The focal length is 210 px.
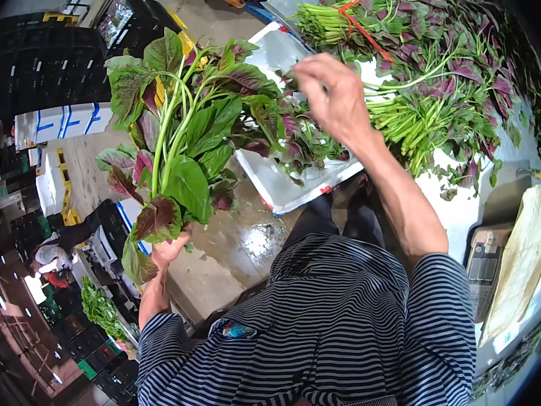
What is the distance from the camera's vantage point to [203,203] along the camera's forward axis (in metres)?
0.236

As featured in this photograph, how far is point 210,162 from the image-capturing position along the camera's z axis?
0.265 metres

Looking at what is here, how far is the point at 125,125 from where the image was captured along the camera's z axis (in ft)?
0.670

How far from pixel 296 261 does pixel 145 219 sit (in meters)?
0.308

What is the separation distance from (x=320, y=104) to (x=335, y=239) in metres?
0.300

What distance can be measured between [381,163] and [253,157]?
618 mm

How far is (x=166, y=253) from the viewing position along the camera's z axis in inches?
13.17

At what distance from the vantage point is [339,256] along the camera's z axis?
1.296ft

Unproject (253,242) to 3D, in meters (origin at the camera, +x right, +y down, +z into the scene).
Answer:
(-0.125, 0.293, 1.550)

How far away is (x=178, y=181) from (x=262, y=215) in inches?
49.70

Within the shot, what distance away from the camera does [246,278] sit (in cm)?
172.0

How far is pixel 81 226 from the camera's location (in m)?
1.940

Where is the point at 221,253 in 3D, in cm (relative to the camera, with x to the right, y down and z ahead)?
(-40.5, 42.3, 169.6)

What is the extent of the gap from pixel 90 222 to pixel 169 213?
2.290 metres

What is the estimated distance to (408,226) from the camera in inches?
9.34

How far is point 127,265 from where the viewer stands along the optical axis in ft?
0.824

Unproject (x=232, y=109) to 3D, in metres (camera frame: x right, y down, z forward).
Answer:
(-0.049, -0.125, 0.256)
